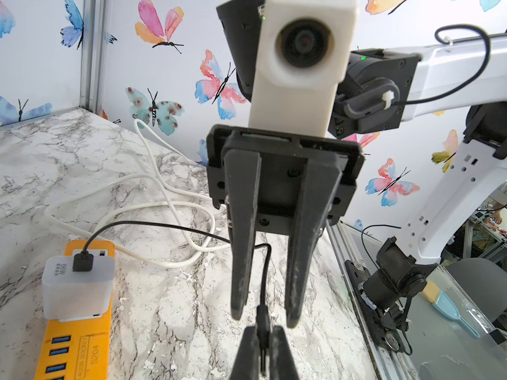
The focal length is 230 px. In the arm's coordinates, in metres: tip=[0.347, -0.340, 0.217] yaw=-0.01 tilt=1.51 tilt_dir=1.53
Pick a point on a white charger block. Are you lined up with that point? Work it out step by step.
White charger block: pixel (77, 293)
Spot straight below the gripper: below the picture
Offset right in the picture ≈ -0.116 m
Offset up in the picture ≈ 0.082 m
Picture right, in the arm's axes = (cos(yaw), sin(yaw)) = (cos(-0.01), sin(-0.01)) = (1.000, -0.010)
Picture up, in the arm's axes = (-sin(yaw), cos(yaw)) = (0.010, 1.000)
Move = offset right * picture right + offset up * picture up = -0.116 * (1.000, -0.010) + 0.082 * (0.010, 1.000) = (-0.115, 0.083) m
New position = tip + move = (0.347, -0.340) + (-0.115, 0.083) = (0.232, -0.257) m
Distance to move = sqrt((-0.115)^2 + 0.083^2) = 0.142 m
Lined up (within 0.02 m)? 0.142 >= 0.02, so no
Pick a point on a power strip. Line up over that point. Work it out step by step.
Power strip: pixel (71, 373)
Spot straight below the gripper: below the picture
Offset right in the picture ≈ -0.093 m
Offset up in the picture ≈ 0.041 m
Picture right, in the arm's axes = (cos(yaw), sin(yaw)) = (cos(-0.01), sin(-0.01)) = (1.000, -0.010)
Picture up, in the arm's axes = (-sin(yaw), cos(yaw)) = (0.010, 1.000)
Move = offset right * picture right + offset up * picture up = -0.093 * (1.000, -0.010) + 0.041 * (0.010, 1.000) = (-0.093, 0.042) m
New position = tip + move = (0.347, -0.340) + (-0.093, 0.042) = (0.254, -0.298) m
Distance to move = sqrt((-0.093)^2 + 0.042^2) = 0.102 m
Lined up to begin with (within 0.02 m)? 0.102 >= 0.02, so no
